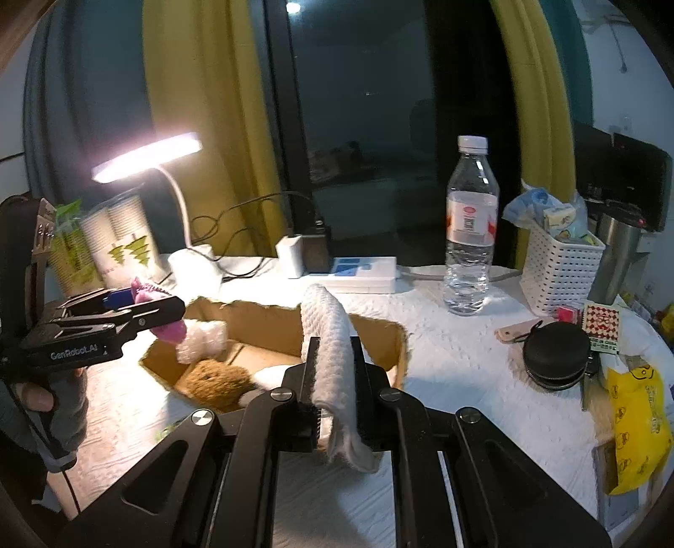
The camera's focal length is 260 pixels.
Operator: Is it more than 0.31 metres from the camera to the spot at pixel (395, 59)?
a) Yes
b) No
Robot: a)
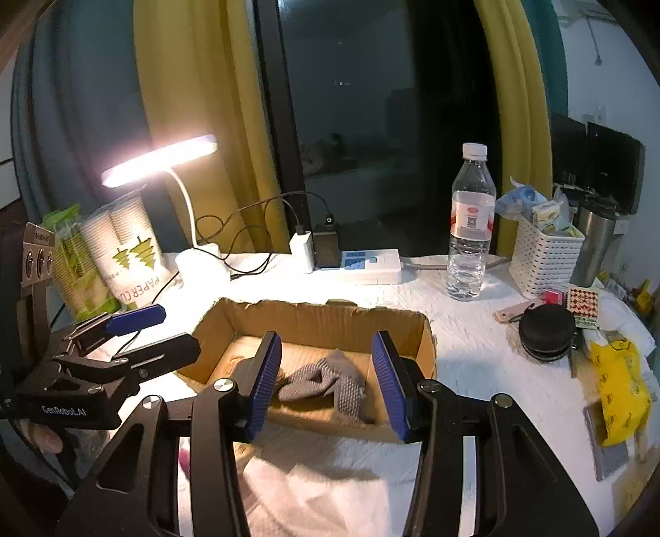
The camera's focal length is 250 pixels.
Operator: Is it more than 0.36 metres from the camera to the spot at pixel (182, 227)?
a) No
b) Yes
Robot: b)
